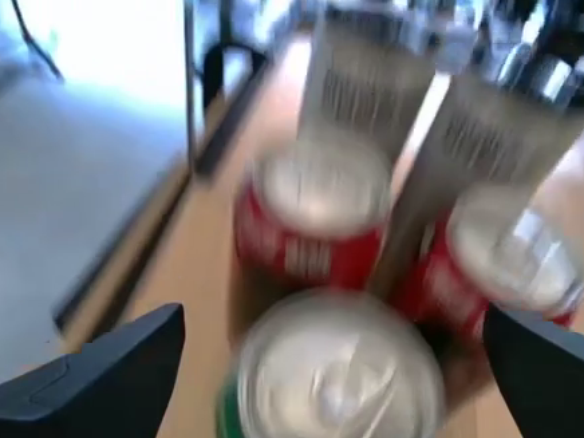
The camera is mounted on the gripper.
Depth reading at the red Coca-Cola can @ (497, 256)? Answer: 15.2 centimeters
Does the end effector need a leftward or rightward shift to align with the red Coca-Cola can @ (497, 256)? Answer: Right
